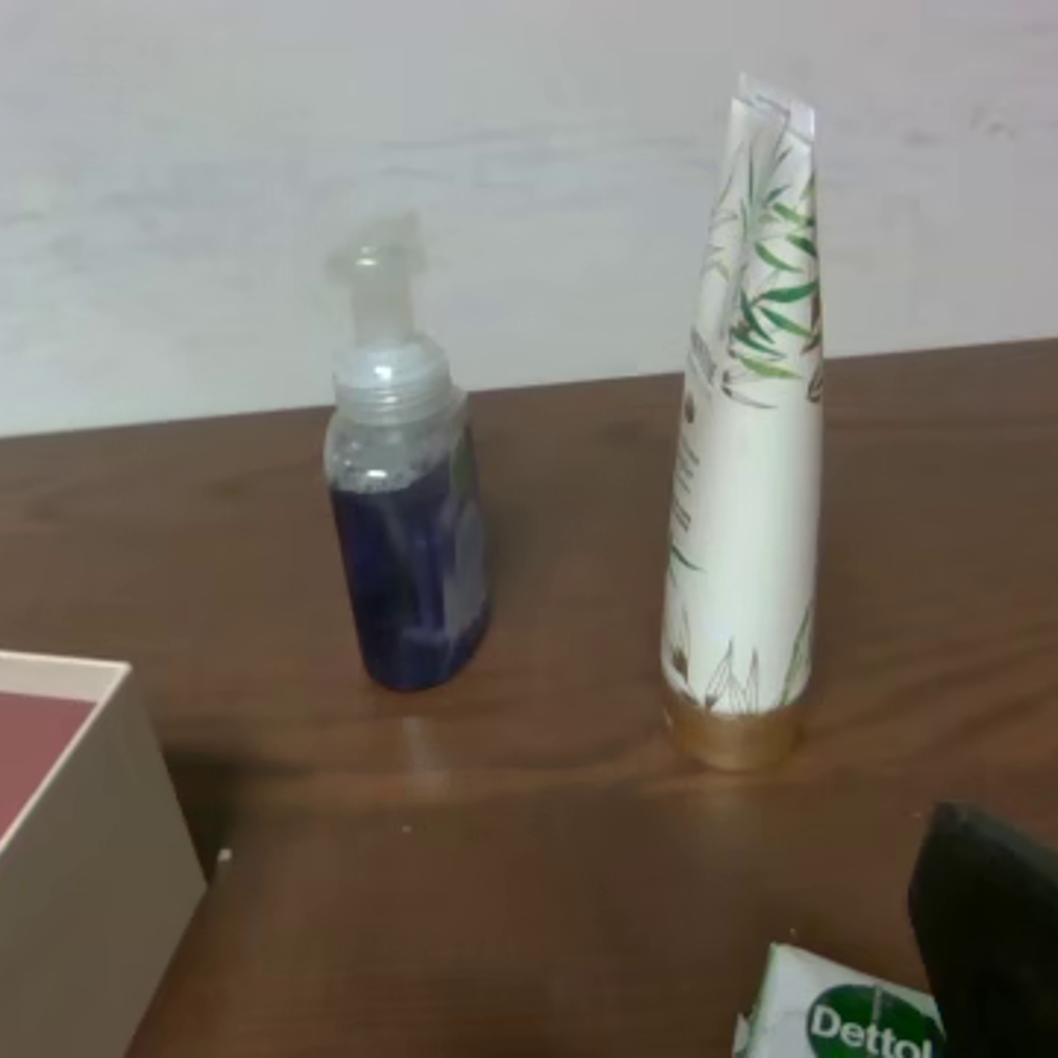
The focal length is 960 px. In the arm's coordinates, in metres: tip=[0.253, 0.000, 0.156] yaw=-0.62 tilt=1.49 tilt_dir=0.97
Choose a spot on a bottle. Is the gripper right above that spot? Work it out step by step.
Bottle: pixel (401, 454)
Going straight down, the gripper lands: below the image
Offset right in the image ≈ -0.025 m
Offset up in the image ≈ 0.231 m
Image right, in the arm's axes = (cos(yaw), sin(yaw)) = (cos(-0.62), sin(-0.62)) = (0.814, -0.581)
Image up, in the arm's axes = (-sin(yaw), cos(yaw)) = (0.581, 0.814)
Move = offset right * image right + offset up * image up = -0.025 * (0.814, -0.581) + 0.231 * (0.581, 0.814) = (0.114, 0.203) m
Target = tip + move = (0.253, 0.000) + (0.114, 0.203) = (0.367, 0.203) m
Distance to move = sqrt(0.114^2 + 0.203^2) = 0.233 m
Lined up (within 0.02 m)? 0.233 >= 0.02, so no
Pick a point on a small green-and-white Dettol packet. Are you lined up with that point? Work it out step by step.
Small green-and-white Dettol packet: pixel (833, 1012)
Going straight down, the gripper lands: below the image
Offset right in the image ≈ 0.070 m
Offset up in the image ≈ 0.069 m
Image right, in the arm's axes = (cos(yaw), sin(yaw)) = (cos(-0.62), sin(-0.62)) = (0.814, -0.581)
Image up, in the arm's axes = (-sin(yaw), cos(yaw)) = (0.581, 0.814)
Move = offset right * image right + offset up * image up = 0.070 * (0.814, -0.581) + 0.069 * (0.581, 0.814) = (0.097, 0.015) m
Target = tip + move = (0.253, 0.000) + (0.097, 0.015) = (0.350, 0.015) m
Distance to move = sqrt(0.097^2 + 0.015^2) = 0.098 m
Lined up (within 0.02 m)? 0.098 >= 0.02, so no
